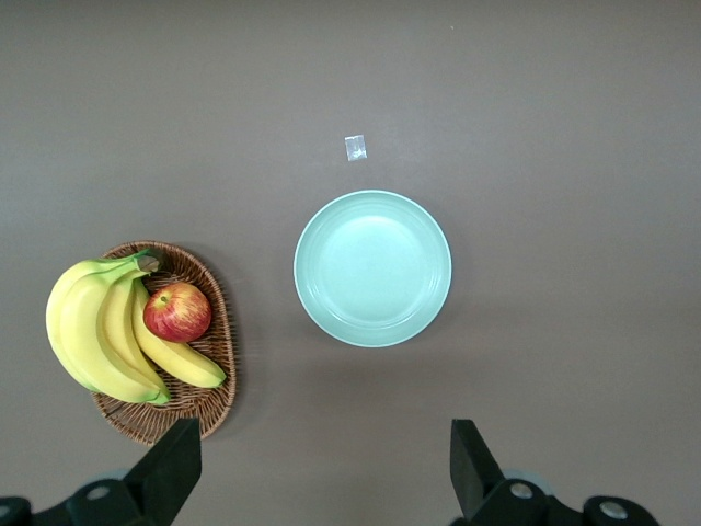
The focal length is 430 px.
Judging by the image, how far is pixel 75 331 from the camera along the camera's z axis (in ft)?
1.54

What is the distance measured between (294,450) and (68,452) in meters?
0.34

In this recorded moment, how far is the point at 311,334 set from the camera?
0.57 m

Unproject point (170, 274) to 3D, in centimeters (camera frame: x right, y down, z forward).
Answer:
(-24.5, 0.9, 56.4)

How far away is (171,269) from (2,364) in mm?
303

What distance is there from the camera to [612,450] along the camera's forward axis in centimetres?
55.8

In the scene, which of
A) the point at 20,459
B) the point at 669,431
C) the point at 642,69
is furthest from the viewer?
the point at 20,459

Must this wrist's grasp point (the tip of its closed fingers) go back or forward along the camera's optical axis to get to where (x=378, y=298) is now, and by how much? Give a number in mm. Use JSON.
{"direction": "forward", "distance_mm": 389}

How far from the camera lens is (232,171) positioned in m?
0.56

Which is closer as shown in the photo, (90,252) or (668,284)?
(668,284)

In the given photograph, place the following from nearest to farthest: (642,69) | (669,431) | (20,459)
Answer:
(642,69)
(669,431)
(20,459)

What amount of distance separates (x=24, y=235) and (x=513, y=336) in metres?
0.68

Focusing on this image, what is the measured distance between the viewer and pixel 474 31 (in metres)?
0.52

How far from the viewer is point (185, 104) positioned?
0.55 meters

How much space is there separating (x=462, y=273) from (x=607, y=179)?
0.21 meters

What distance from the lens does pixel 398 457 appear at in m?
0.58

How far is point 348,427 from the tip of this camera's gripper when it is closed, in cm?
44.5

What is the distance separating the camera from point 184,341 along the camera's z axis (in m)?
0.53

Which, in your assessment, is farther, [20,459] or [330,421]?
[20,459]

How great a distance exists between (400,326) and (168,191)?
0.35 meters

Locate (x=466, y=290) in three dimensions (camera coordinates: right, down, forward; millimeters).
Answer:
(145, 30, 550)

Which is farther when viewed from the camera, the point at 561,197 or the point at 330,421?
the point at 330,421

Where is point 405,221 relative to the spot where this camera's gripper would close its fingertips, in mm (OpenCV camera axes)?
(76, -121, 376)

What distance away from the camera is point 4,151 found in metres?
0.57

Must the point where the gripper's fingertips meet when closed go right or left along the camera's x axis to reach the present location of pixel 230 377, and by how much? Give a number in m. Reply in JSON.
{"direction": "left", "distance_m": 0.150}

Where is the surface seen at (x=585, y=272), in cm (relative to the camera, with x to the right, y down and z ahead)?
(29.5, 0.6, 53.7)

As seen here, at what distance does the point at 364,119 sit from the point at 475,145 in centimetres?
14.4
